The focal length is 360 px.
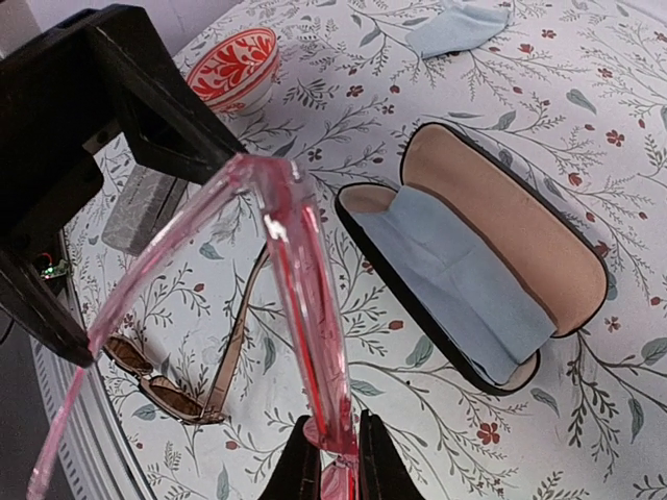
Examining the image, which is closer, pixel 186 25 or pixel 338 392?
pixel 338 392

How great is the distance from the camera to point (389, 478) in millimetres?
61

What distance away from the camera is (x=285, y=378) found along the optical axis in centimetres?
23.0

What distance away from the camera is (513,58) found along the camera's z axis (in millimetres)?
270

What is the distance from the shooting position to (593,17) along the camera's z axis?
259 mm

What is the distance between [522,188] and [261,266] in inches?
7.62

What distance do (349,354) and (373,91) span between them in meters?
0.232

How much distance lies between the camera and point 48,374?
1.054 feet

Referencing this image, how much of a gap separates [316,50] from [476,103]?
0.202 meters

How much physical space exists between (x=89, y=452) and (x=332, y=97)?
1.431ft

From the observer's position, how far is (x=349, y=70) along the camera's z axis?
13.03 inches

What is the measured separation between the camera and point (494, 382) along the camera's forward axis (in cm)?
15.5

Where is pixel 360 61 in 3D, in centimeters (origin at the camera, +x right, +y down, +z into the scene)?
(2.6, -19.1, 33.1)

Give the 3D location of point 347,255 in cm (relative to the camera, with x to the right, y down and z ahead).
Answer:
(0.9, 0.5, 25.1)

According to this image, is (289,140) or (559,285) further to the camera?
(289,140)

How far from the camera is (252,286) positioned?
26.3 centimetres

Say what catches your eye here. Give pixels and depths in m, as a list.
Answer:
- pink-red sunglasses (304, 266): 0.077 m
- black oval case (505, 203): 0.184 m
- pale blue cloth (458, 281): 0.196 m
- red patterned bowl (235, 66): 0.360 m

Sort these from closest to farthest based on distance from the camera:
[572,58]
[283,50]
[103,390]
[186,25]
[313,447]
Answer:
[313,447]
[572,58]
[103,390]
[283,50]
[186,25]
